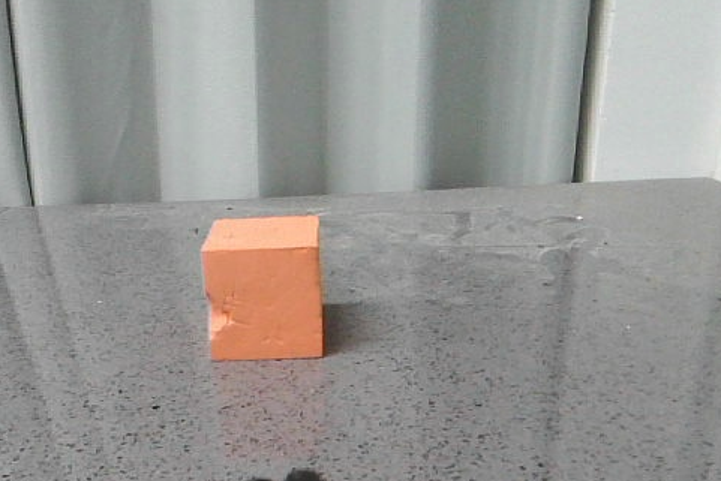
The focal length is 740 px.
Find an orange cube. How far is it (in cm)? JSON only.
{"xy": [261, 261], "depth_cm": 36.5}
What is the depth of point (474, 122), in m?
0.701
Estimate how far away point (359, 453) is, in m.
0.302
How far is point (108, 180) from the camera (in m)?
0.736
